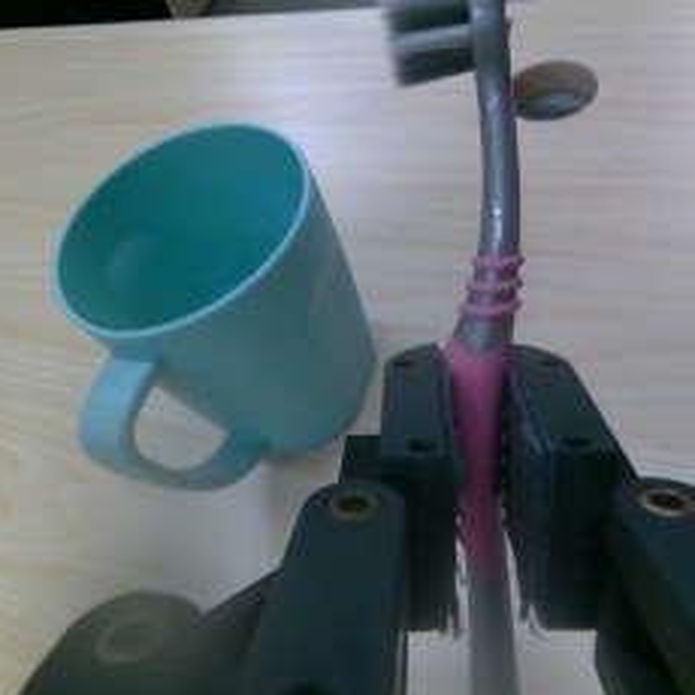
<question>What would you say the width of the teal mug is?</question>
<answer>about 7.8 cm</answer>
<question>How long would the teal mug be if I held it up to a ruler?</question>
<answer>about 11.7 cm</answer>
